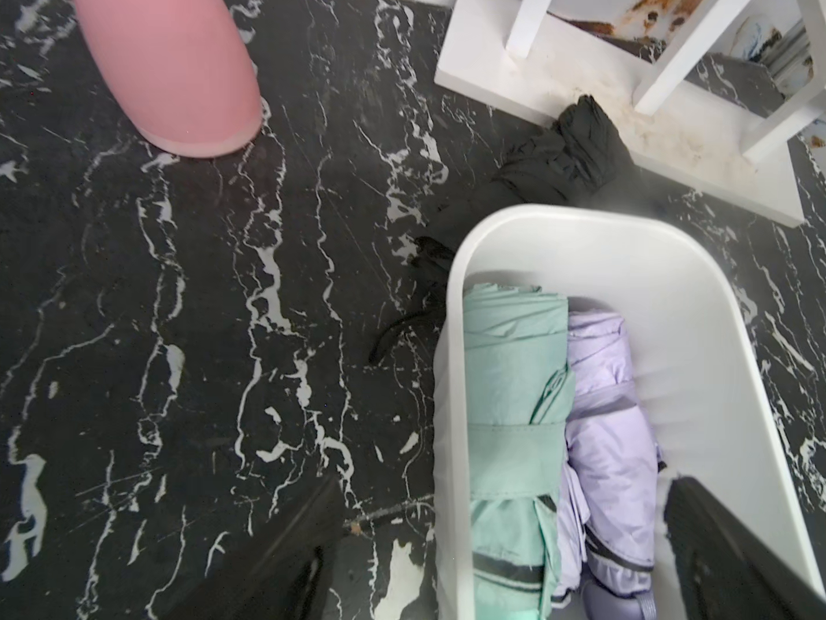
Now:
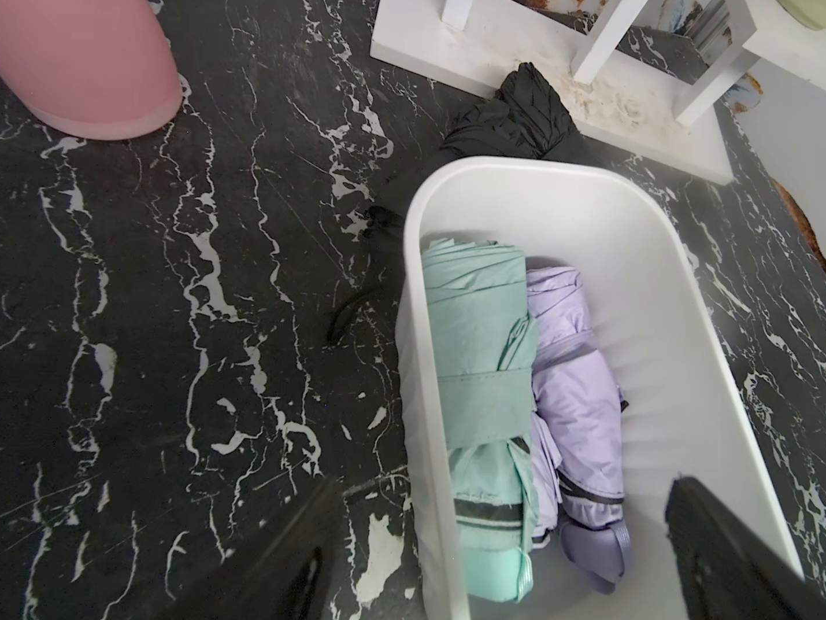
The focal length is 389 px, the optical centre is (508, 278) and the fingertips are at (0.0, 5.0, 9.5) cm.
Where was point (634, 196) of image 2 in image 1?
[688, 250]
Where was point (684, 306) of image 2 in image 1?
[734, 367]
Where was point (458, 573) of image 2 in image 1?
out of view
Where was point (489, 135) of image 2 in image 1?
[543, 169]
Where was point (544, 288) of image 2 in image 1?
[586, 334]
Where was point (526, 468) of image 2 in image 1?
[550, 528]
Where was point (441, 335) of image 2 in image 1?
[475, 381]
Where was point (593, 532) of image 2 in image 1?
[617, 599]
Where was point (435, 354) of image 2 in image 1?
[467, 400]
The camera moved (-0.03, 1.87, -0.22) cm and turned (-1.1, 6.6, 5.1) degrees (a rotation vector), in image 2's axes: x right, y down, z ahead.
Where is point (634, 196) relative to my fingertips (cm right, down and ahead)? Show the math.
Same point in image 1: (688, 250)
Lens distortion: small, but non-square pixels can throw off triangulation
Depth by eye ≈ 23.1 cm
Right of the camera ≈ 7.6 cm
Down from the camera ≈ -4.6 cm
From the fingertips = (right, down, depth) - fingertips = (7.6, -4.6, 23.1) - (0.0, 5.0, 9.5) = (7.6, -9.6, 13.6) cm
Between the fingers? no
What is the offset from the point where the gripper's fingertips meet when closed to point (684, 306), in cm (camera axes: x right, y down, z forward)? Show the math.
Same point in image 1: (734, 367)
Lens distortion: small, but non-square pixels can throw off triangulation
Depth by eye ≈ 22.1 cm
Right of the camera = (x - centre x) × depth / focal length = (684 - 508) × 22.1 / 389 = 10.0 cm
Down from the camera = (y - centre y) × depth / focal length = (306 - 278) × 22.1 / 389 = 1.6 cm
From the fingertips = (right, down, depth) - fingertips = (10.0, 1.6, 22.1) - (0.0, 5.0, 9.5) = (10.0, -3.4, 12.6) cm
Between the fingers? no
